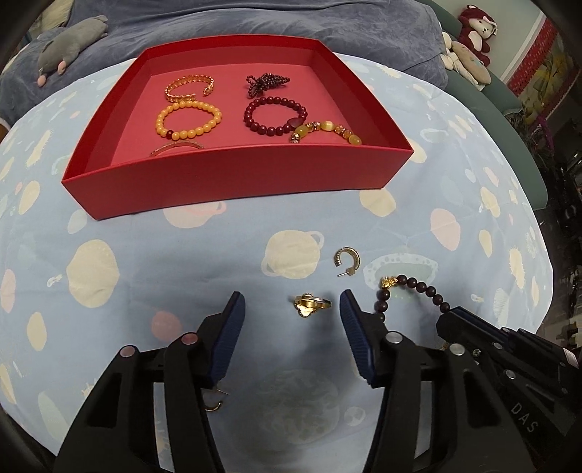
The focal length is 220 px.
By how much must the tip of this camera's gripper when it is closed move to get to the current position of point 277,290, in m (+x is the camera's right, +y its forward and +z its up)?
(-0.008, 0.002, 0.002)

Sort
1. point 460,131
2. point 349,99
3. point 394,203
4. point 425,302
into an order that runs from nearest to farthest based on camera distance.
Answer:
point 425,302, point 394,203, point 349,99, point 460,131

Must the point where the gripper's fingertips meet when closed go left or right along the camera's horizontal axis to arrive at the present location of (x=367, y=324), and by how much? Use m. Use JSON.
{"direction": "right", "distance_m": 0.032}

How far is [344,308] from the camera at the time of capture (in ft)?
0.363

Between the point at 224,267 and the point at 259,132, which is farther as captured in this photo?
the point at 259,132

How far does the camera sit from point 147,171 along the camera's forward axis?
10.2cm

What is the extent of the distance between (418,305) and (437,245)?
6.2 cm

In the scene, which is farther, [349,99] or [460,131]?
[460,131]

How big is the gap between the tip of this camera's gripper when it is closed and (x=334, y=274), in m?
0.032

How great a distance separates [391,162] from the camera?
0.146 metres

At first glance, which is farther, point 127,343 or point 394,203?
point 394,203

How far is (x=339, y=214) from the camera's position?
0.535 feet

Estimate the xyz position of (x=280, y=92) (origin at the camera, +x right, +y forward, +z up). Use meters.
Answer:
(-0.012, 0.219, 0.164)

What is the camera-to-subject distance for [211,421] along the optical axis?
91 mm

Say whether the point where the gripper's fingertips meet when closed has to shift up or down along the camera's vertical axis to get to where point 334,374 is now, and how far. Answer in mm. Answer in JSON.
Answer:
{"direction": "down", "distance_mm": 50}

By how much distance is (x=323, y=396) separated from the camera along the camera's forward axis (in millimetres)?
109

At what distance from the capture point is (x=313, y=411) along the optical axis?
104 millimetres

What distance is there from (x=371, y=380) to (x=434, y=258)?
0.468 ft

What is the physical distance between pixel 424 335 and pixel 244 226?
15.4cm

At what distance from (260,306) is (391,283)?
0.092 meters

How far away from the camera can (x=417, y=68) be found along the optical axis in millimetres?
704

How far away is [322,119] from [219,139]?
0.107 m

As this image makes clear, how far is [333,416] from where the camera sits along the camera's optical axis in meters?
0.103

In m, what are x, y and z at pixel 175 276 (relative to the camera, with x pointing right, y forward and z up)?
(-0.071, 0.123, -0.025)

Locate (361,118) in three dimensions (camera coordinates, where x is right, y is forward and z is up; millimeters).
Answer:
(68, 190, 115)

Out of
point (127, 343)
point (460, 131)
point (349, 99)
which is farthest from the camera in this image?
point (460, 131)

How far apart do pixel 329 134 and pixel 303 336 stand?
17.8 cm
